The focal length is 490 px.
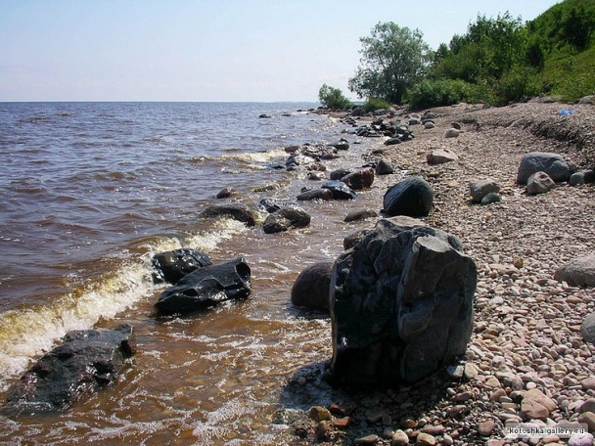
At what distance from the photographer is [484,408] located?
13.8 ft

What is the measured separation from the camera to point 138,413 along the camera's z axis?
5008 millimetres

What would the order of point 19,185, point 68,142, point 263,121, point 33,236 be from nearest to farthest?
point 33,236 → point 19,185 → point 68,142 → point 263,121

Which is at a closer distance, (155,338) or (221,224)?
(155,338)

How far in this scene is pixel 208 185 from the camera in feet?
60.1

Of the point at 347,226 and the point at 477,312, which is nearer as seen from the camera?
the point at 477,312

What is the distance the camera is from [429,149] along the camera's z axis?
21375 mm

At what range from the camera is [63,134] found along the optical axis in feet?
124

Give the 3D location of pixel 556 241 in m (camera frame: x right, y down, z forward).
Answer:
(4.16, 0.29, 7.83)

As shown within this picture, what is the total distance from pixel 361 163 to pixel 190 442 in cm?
1857

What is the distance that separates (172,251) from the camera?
9110 mm

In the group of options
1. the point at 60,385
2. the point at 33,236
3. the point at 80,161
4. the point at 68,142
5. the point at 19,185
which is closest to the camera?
the point at 60,385

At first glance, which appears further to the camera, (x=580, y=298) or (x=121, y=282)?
(x=121, y=282)

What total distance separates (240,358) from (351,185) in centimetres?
1140

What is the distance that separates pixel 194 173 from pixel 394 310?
56.2 feet

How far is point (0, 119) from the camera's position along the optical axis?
55.6 meters

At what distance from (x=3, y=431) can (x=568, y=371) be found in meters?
5.38

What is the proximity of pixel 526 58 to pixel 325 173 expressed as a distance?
88.5ft

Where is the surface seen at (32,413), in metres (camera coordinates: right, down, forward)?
(-2.73, 1.96, 5.02)

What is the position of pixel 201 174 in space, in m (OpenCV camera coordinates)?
(-4.11, -2.06, 20.75)

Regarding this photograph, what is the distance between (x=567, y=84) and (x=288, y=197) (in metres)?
17.7

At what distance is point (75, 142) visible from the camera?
104 ft

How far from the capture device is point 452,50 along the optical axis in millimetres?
69686
